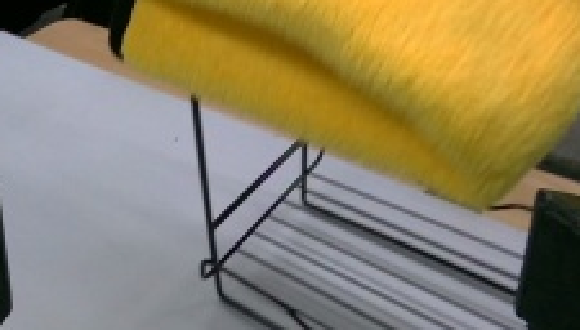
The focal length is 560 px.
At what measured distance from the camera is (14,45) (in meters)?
0.632

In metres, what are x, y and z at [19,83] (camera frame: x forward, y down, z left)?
(0.566, -0.087, 0.289)

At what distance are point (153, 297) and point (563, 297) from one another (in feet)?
1.005

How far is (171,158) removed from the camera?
1.538 feet

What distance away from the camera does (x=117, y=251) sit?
388 millimetres

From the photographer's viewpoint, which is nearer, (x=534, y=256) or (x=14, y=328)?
(x=534, y=256)

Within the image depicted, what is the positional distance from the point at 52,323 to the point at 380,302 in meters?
0.209

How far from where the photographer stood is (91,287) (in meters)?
0.364

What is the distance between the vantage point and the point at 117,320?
1.131ft

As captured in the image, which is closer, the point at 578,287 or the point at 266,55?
the point at 578,287

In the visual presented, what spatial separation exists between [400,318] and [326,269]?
5.7cm

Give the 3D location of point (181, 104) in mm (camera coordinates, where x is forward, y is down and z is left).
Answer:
(534, -59, 106)

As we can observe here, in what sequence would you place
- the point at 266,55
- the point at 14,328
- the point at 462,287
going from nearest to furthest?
the point at 266,55 < the point at 14,328 < the point at 462,287

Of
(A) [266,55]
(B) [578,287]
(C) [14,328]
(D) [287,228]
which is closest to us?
(B) [578,287]

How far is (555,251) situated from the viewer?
90mm

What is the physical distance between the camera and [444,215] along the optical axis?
1.391ft

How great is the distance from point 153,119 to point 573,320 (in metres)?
0.462

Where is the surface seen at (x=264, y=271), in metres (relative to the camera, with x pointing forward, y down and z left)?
(0.379, 0.072, 0.019)

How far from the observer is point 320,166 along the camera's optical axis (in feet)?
1.519

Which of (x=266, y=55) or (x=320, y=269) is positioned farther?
(x=320, y=269)

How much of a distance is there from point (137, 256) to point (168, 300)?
0.047 metres

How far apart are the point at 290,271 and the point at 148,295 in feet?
0.315

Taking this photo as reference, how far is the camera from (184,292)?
1.191ft
